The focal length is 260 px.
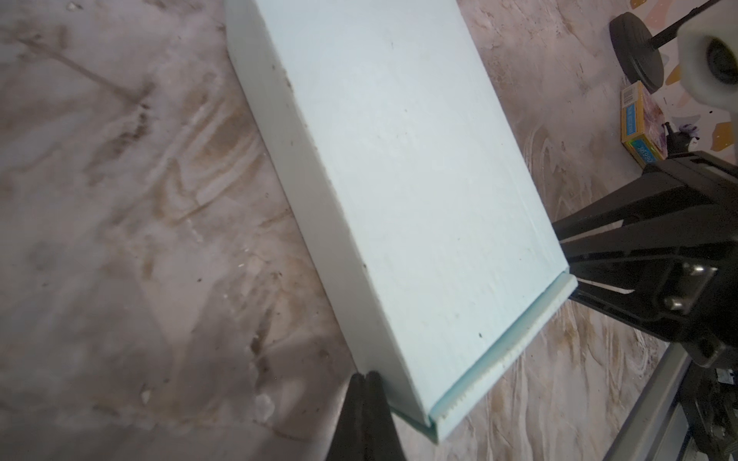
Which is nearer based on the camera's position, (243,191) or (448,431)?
(448,431)

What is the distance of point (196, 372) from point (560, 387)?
208mm

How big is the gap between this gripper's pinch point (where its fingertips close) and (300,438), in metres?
0.029

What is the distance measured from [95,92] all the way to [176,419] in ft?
0.348

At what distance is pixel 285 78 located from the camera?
0.270 feet

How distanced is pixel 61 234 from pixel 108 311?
26 millimetres

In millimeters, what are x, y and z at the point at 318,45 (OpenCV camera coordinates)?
(-16, -63, 89)

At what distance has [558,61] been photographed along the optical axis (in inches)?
10.39

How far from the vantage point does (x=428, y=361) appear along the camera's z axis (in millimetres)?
83

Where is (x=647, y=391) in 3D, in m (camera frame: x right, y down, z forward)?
(0.247, 0.121, 0.225)

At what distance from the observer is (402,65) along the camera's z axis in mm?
105

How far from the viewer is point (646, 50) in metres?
0.355

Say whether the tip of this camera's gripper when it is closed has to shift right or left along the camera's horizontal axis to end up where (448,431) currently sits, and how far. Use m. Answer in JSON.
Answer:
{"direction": "right", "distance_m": 0.027}

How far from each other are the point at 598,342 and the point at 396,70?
236 millimetres

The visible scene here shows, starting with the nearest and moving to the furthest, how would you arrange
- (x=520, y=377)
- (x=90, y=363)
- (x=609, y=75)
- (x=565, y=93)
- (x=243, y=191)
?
(x=90, y=363) < (x=243, y=191) < (x=520, y=377) < (x=565, y=93) < (x=609, y=75)

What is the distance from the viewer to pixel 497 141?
4.86 inches

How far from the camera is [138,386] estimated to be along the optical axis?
3.14 inches

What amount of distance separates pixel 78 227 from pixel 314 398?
0.095 meters

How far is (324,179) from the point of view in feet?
0.271

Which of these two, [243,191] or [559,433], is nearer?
[243,191]

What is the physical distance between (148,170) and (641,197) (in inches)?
8.91

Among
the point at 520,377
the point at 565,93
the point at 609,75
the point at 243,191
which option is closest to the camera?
the point at 243,191

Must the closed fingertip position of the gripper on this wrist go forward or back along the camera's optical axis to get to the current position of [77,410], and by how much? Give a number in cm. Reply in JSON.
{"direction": "back", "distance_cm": 2.1}

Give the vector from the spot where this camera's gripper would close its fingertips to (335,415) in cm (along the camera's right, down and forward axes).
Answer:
(-1.1, 1.3, 0.9)

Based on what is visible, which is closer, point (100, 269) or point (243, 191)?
point (100, 269)

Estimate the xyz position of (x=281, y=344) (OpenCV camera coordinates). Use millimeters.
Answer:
(-32, 37, 100)

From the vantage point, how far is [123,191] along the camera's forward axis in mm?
87
